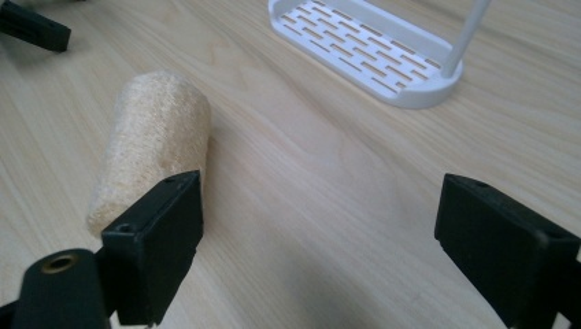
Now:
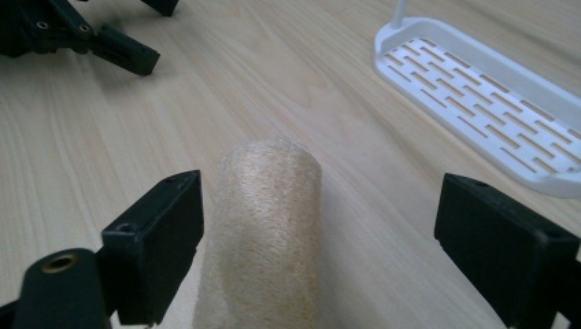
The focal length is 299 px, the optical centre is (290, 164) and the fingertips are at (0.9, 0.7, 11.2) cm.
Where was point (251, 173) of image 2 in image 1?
[134, 97]
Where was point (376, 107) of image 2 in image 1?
[271, 58]
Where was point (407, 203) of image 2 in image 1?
[293, 127]
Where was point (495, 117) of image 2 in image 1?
[369, 55]
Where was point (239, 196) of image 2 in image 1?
[123, 115]
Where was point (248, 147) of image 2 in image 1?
[134, 80]
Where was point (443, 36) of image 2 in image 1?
out of view
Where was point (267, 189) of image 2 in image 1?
[148, 108]
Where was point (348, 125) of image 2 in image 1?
[247, 74]
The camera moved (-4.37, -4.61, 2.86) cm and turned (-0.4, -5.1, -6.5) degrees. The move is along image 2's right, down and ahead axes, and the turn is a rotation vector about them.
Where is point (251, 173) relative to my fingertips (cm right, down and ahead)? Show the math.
Match in image 1: (134, 97)
Lens distortion: small
Without the rotation = (134, 97) rotated by (0.4, 5.1, 6.5) degrees = (174, 82)
Shift in y = 82 − 173 = -91 px
Pixels from centre = 82 − 164 = -82 px
Depth = (focal length × move down − pixels from centre × move ahead) ÷ shift = (299 × (-4.61) − (-82) × 2.86) ÷ (-91) = (-1378.39 − (-234.52)) ÷ (-91) = -1143.87 ÷ (-91) = 12.6 cm
Right of the camera = (x − centre x) × depth ÷ focal length = (251 − 290) × 12.6 ÷ 299 = -1.6 cm
Down from the camera = (y − centre y) × depth ÷ focal length = (173 − 164) × 12.6 ÷ 299 = 0.4 cm
Offset = (right, down, depth) − fingertips = (-1.6, 0.4, 12.6) − (0.9, 0.7, 11.2) = (-2.5, -0.3, 1.4) cm
Between the fingers? maybe
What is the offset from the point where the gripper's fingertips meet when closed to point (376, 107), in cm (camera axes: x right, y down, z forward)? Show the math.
Match in image 1: (271, 58)
Lens distortion: small
Without the rotation = (271, 58) rotated by (0.4, 5.1, 6.5) degrees = (310, 56)
Shift in x = 310 − 376 = -66 px
Pixels from centre = 310 − 290 = 20 px
Depth = (focal length × move right − pixels from centre × move ahead) ÷ shift = (299 × (-4.37) − 20 × 2.86) ÷ (-66) = (-1306.63 − 57.2) ÷ (-66) = -1363.83 ÷ (-66) = 20.7 cm
Right of the camera = (x − centre x) × depth ÷ focal length = (376 − 290) × 20.7 ÷ 299 = 6.0 cm
Down from the camera = (y − centre y) × depth ÷ focal length = (107 − 164) × 20.7 ÷ 299 = -3.9 cm
Offset = (right, down, depth) − fingertips = (6.0, -3.9, 20.7) − (0.9, 0.7, 11.2) = (5.1, -4.6, 9.5) cm
Between the fingers? no
